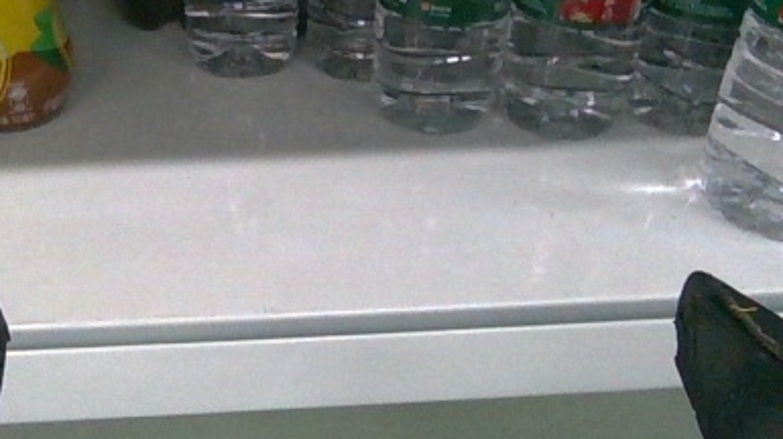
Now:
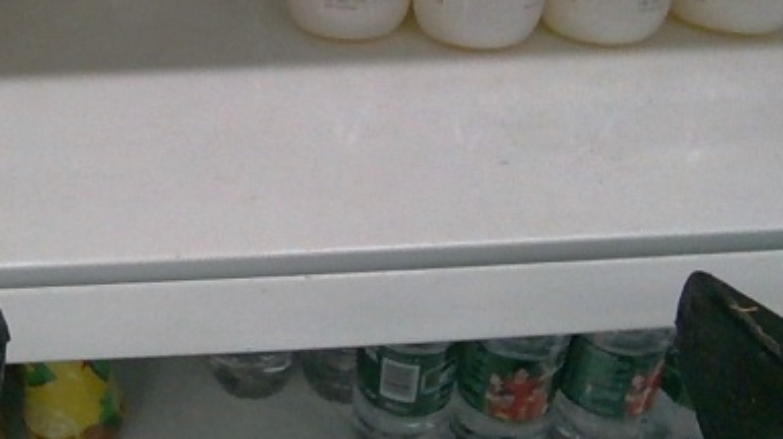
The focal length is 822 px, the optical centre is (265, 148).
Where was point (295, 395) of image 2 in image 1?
[298, 76]
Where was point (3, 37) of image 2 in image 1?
out of view
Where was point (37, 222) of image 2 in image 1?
out of view
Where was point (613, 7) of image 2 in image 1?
out of view
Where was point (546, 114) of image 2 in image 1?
out of view
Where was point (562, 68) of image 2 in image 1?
out of view
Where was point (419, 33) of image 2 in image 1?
out of view
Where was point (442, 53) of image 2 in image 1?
out of view
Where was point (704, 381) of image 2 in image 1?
on the gripper
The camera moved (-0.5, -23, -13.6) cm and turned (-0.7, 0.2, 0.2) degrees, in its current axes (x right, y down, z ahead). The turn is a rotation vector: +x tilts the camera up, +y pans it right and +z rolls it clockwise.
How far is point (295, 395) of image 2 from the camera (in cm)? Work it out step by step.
Same point in image 1: (298, 76)
Lens distortion: small
Without the rotation = (298, 76) rotated by (0.7, -0.2, -0.2) degrees = (295, 66)
Shift in y = 66 - 395 = -329 px
Pixels from centre = 66 - 148 = -82 px
Depth = (focal length × move down - pixels from centre × move ahead) / shift = (822 × (-23) - (-82) × (-13.6)) / (-329) = (-18906 - 1115.2) / (-329) = -20021.2 / (-329) = 60.9 cm
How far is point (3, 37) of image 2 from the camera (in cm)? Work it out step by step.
Same point in image 1: out of view, so can't triangulate
Depth by eye ≈ 44.2 cm
